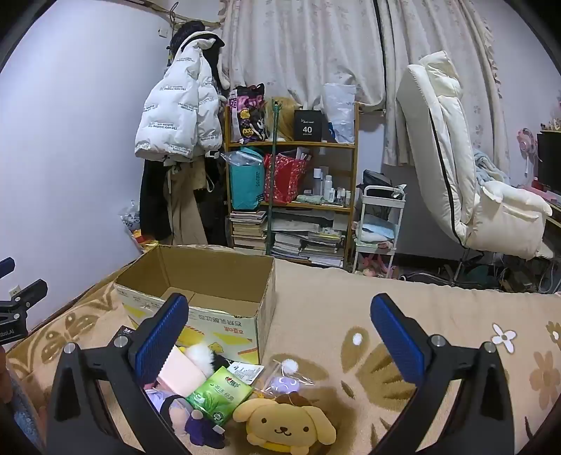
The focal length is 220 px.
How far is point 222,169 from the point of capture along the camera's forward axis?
4.269ft

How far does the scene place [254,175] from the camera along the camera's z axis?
1080mm

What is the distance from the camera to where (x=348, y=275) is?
52.0 cm

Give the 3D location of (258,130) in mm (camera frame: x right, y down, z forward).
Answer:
(-113, -561, 1085)

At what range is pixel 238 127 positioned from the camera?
1035 millimetres

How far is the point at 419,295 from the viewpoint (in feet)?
1.382

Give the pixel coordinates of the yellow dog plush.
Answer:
(286, 423)

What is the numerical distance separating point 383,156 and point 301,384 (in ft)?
4.169

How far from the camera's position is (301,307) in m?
0.413

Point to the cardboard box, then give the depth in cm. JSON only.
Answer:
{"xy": [196, 280], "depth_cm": 40.9}

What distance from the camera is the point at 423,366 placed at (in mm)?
52

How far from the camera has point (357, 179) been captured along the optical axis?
42.01 inches

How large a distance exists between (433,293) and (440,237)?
1.033 m

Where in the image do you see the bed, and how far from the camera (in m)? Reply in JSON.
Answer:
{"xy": [350, 315], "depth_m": 0.384}

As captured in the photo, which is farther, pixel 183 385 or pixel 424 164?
pixel 424 164

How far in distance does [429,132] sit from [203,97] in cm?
103.1

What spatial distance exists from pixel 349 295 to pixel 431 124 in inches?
25.34

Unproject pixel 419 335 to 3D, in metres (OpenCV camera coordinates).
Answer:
(0.054, 0.040, 0.064)

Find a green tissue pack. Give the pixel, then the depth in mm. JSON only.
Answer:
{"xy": [219, 395], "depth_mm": 203}

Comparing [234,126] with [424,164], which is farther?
[234,126]

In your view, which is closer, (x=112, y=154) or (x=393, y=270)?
(x=112, y=154)
